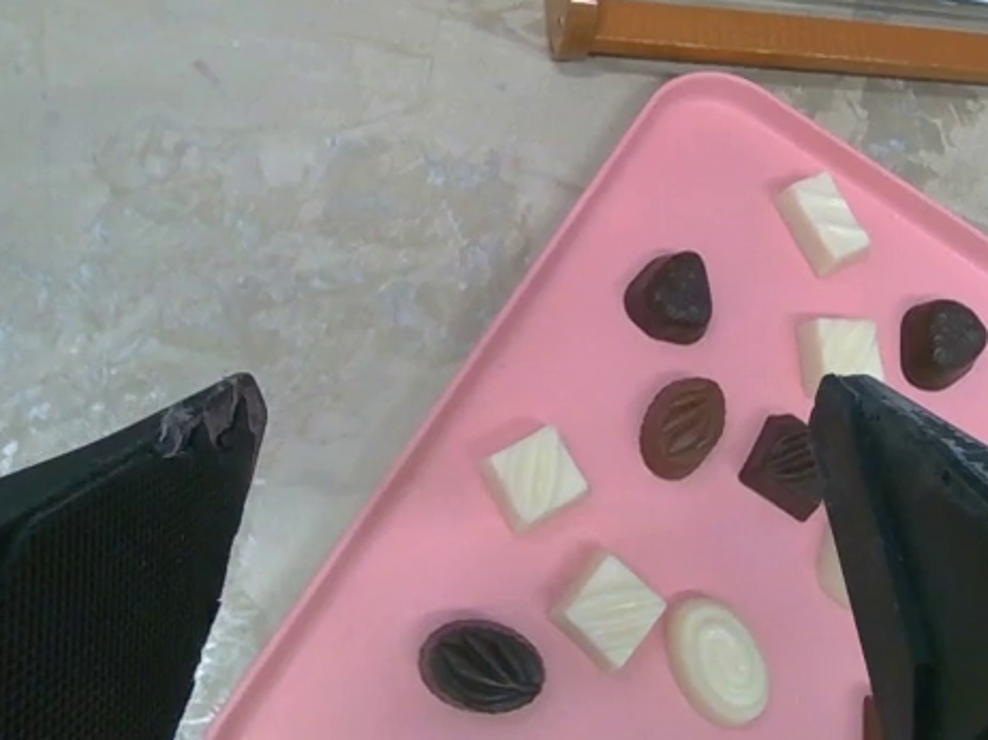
What is the true length of the chocolate at 681,426, not its size in pixels in centimeters? No need to be exact. Return JSON.

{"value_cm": 3}

Camera distance of the pink tray at 428,563 in centimeters? No need to be exact. Return JSON.

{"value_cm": 28}

How far from the chocolate at 681,426 is the pink tray at 428,563 in centimeters? No need to be exact. Return JSON.

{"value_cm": 9}

